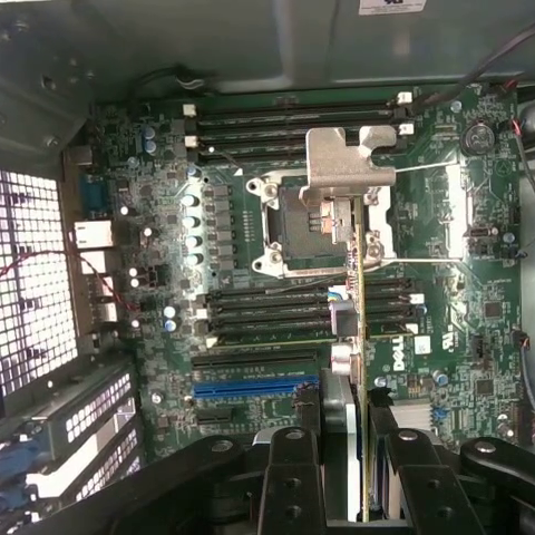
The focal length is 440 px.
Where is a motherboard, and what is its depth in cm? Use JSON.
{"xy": [241, 266], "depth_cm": 31.3}
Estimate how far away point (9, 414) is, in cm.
20.9
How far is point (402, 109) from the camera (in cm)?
29.0
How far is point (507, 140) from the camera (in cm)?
31.0
